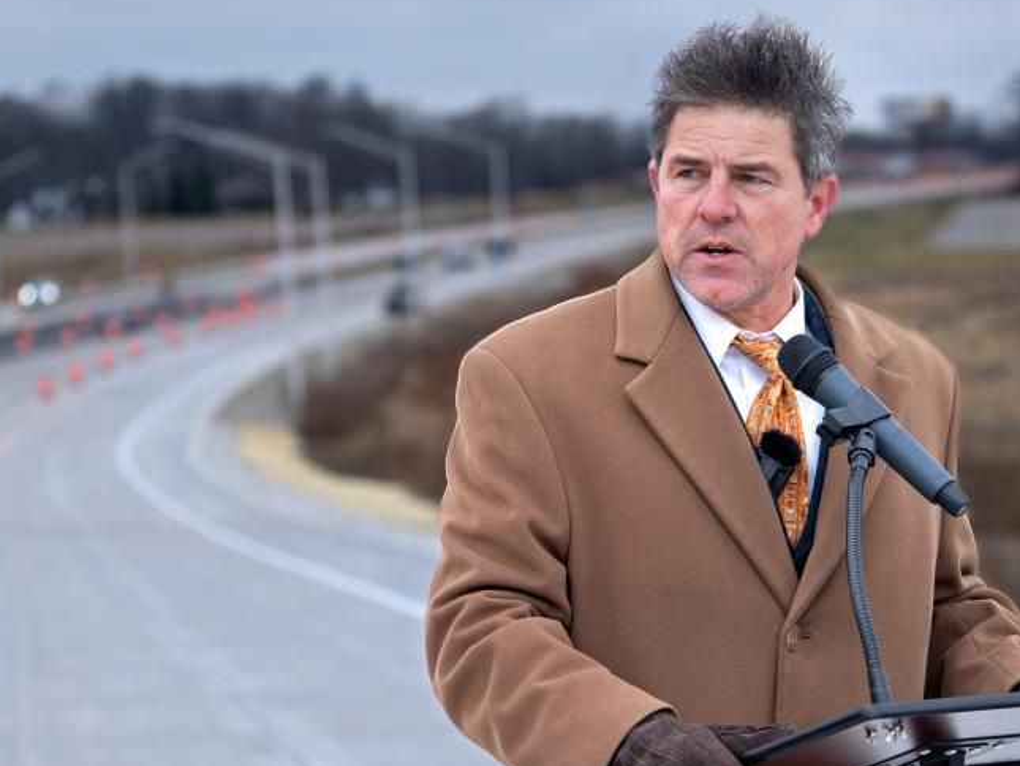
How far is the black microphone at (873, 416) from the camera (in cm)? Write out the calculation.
Edges: (788, 340), (958, 517)
Real size across the view ≈ 32.3 cm
Size in pixels = √((958 - 788)² + (517 - 340)²) = 245 px
Focal length ≈ 2270 px
Depth = focal length × real size / size in pixels = 2270 × 32.3 / 245 = 299.3 cm
